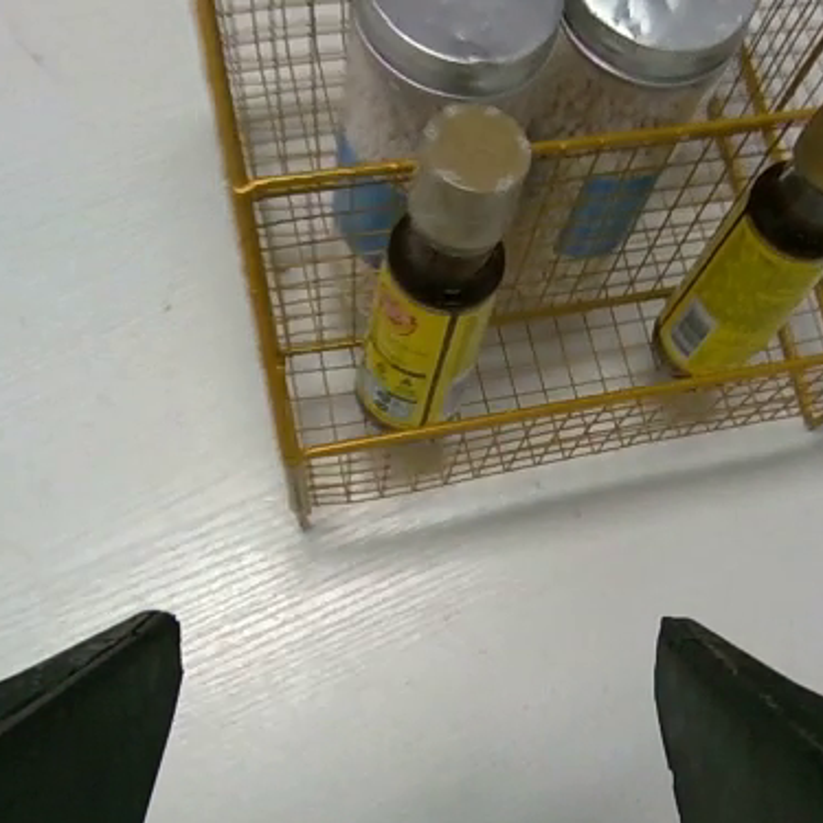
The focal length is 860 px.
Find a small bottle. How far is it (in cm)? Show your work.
Pixel: (444, 262)
Endpoints: (387, 252), (499, 284)
Apparent size = √((499 − 387)² + (284 − 252)²) = 116 px
Real size ≈ 3.5 cm
Depth = focal length × real size ÷ apparent size = 860 × 3.5 ÷ 116 = 25.9 cm
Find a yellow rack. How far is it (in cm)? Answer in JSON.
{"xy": [565, 374], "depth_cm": 40.8}
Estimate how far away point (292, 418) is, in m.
0.376
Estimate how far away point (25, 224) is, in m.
0.396
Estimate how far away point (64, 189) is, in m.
0.402
